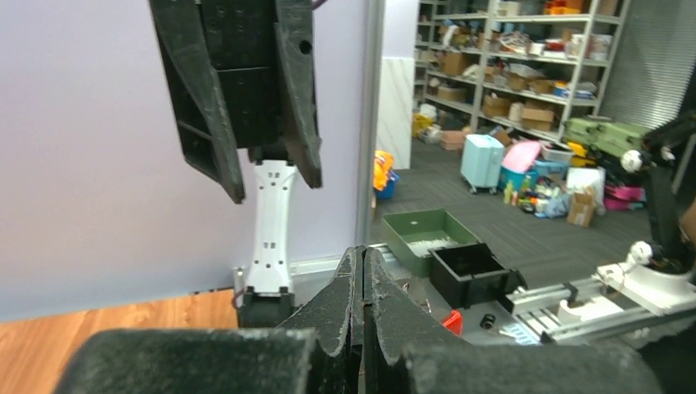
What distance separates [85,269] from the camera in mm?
798

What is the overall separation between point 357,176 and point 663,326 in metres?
0.726

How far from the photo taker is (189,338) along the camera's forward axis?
34mm

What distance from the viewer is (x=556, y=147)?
4.001 m

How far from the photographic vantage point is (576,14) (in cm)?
398.4

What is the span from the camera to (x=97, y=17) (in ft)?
2.160

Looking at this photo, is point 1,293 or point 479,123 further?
point 479,123

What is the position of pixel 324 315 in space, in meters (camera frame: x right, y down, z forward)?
(-0.005, 0.025, 0.084)

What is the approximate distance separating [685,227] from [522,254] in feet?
6.551

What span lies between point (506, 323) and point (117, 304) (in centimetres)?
78.3

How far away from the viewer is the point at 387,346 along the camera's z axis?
0.205ft

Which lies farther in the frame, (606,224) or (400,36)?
(400,36)

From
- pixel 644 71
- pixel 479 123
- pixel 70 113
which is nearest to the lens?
pixel 70 113

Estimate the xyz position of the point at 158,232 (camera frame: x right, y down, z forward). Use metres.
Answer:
(-0.376, 0.071, 0.815)

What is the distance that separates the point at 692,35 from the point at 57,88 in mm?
4518

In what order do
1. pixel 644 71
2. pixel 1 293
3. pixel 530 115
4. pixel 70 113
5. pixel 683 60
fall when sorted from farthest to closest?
pixel 530 115
pixel 644 71
pixel 683 60
pixel 1 293
pixel 70 113

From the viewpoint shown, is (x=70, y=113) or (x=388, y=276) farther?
(x=70, y=113)

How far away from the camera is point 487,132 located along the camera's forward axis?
489.8cm

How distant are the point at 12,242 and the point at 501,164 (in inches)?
145.05

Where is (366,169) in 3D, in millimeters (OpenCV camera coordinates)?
(42, -61, 883)

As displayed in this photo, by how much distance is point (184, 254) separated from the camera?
847mm

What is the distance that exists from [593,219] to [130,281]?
349.2 centimetres

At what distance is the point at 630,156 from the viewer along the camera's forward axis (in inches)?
31.24
